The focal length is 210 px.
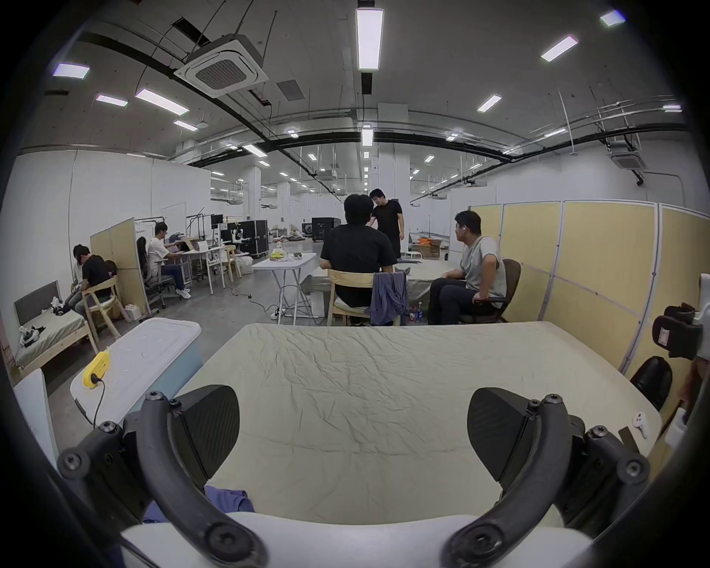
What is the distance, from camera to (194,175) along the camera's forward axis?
4.29 m

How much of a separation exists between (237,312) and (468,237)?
2.69m

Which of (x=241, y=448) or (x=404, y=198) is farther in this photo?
(x=404, y=198)

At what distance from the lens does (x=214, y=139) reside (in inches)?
195.22

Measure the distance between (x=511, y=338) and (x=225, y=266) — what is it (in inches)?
186.66

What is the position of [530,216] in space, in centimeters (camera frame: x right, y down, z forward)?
(180.3, -70.9, 159.7)

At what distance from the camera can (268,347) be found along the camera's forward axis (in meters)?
0.90

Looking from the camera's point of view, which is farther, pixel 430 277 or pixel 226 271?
pixel 226 271

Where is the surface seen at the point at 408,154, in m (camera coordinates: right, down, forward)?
(1.670, -4.149, 5.733)

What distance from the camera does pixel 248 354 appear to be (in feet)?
2.73

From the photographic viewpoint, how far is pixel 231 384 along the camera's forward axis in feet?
2.09

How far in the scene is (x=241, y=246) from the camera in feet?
19.07

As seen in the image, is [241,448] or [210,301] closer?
[241,448]

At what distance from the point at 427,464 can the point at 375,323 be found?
982mm

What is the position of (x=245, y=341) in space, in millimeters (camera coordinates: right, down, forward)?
(-541, 278, 922)

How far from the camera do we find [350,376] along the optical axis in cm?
73.7

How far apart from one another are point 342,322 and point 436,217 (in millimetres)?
6512

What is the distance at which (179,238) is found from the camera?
3.17 metres

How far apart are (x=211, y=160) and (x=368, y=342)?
318.16 inches

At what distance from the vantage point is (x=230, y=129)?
5.04 metres

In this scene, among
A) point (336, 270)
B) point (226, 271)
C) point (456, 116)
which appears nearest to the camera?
point (336, 270)

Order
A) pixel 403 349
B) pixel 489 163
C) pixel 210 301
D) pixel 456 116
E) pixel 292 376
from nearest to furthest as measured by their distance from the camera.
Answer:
pixel 292 376 < pixel 403 349 < pixel 210 301 < pixel 456 116 < pixel 489 163

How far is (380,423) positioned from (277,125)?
7578mm
